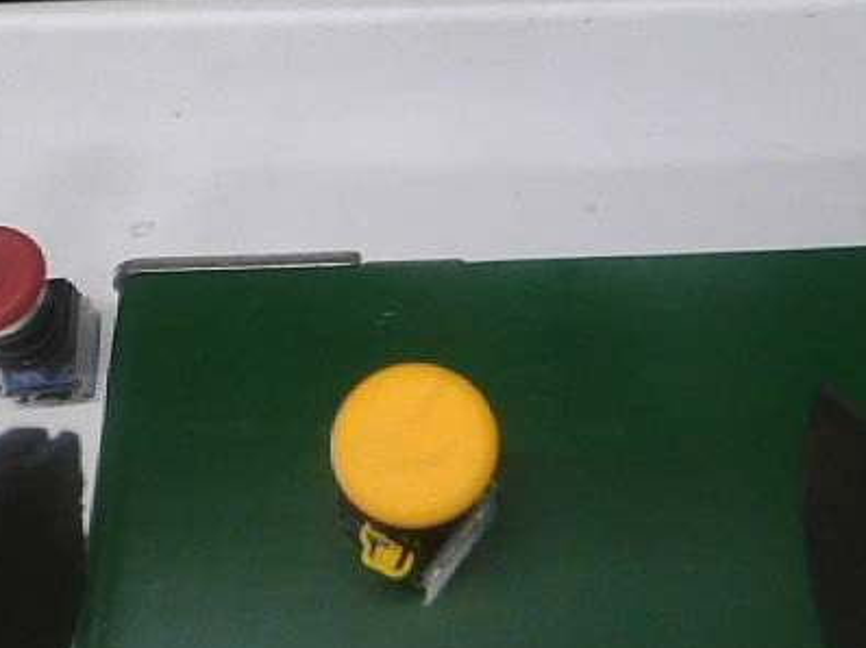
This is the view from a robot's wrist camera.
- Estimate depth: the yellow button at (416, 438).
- It's about 26.1 cm away.
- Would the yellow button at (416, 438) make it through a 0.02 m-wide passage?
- no
